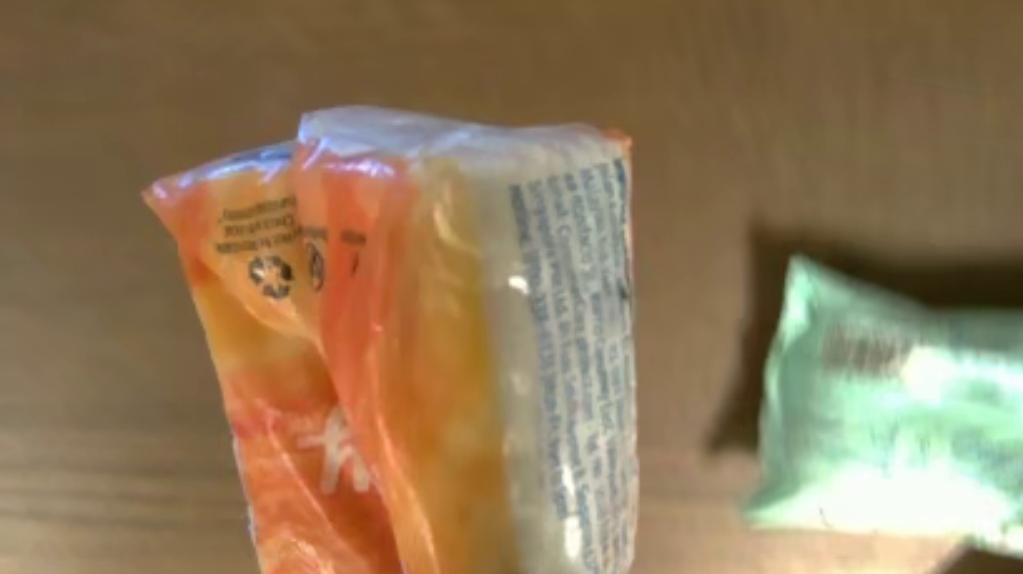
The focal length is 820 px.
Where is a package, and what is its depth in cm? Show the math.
Location: (991, 427)
Endpoints: (980, 543), (1017, 313)
Apparent size = sqrt((1017 - 980)^2 + (543 - 313)^2) = 233 px
True size ≈ 6.9 cm
Distance from the camera = focal length * true size / apparent size = 820 * 6.9 / 233 = 24.3 cm
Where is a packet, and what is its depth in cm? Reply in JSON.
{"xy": [467, 214], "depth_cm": 6.9}
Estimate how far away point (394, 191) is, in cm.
7.1
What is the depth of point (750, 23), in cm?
22.8
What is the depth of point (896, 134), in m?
0.234
